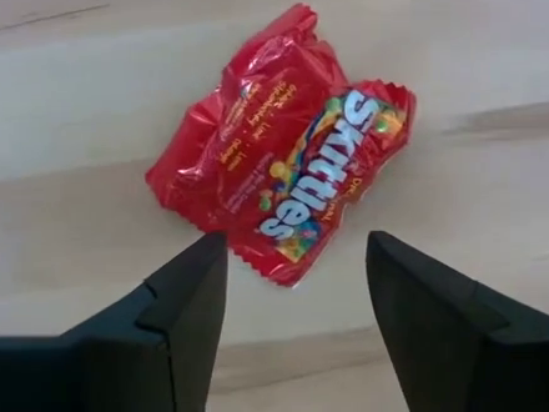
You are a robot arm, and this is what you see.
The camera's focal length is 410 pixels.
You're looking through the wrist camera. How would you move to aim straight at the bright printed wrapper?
left: 0.6 centimetres, up: 2.2 centimetres

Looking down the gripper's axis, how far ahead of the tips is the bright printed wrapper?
about 3.1 centimetres

